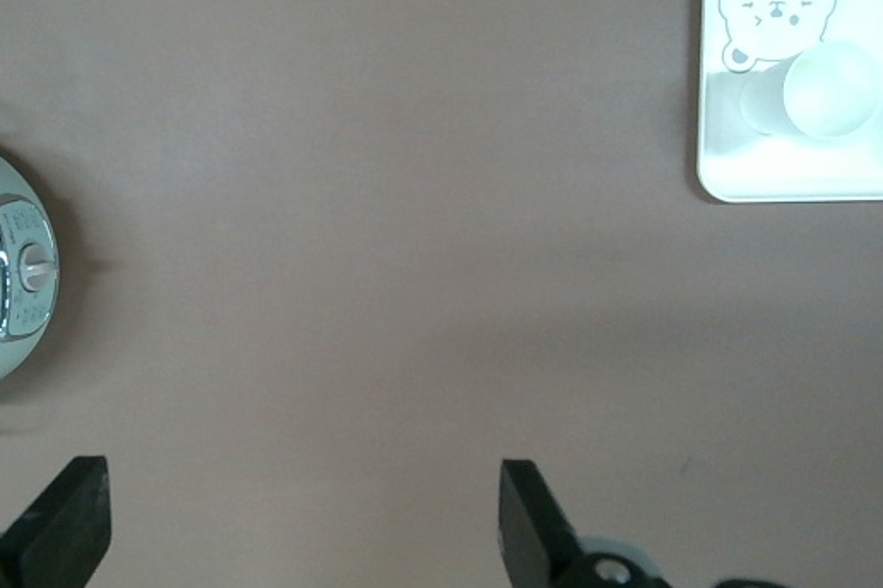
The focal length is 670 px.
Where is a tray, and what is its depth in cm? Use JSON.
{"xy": [786, 180], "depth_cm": 59.4}
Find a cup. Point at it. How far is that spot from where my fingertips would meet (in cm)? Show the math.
Where the fingertips would meet: pixel (304, 495), depth ≈ 16.4 cm
Cup: pixel (830, 93), depth ≈ 51.4 cm
Forward = object depth − fingertip depth = 51.4 − 16.4 = 35.0 cm
Right of the fingertips ≈ 38.9 cm
Down from the fingertips ≈ -18.1 cm
Distance = √(forward² + right² + down²) = √(35.0² + 38.9² + (-18.1)²) = 55.4 cm
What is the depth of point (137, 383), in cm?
64.5
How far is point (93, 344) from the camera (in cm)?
64.3
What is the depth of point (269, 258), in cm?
62.8
